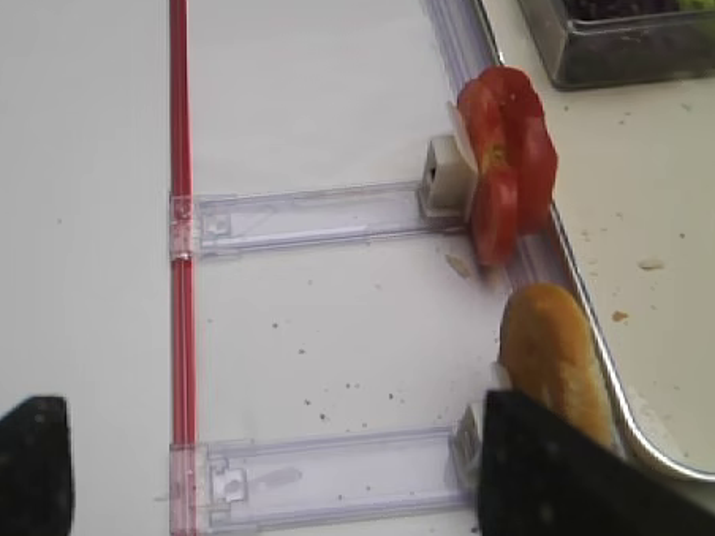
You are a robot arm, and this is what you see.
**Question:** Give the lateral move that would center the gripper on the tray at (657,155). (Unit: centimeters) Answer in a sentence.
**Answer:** The lateral offset of the tray at (657,155) from the gripper fingertips is 20.8cm to the right.

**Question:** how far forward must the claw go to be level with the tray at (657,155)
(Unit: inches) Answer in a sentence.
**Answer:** Ignoring sideways offset, the tray at (657,155) is ahead of the fingertips along the tool axis by 12.0in.

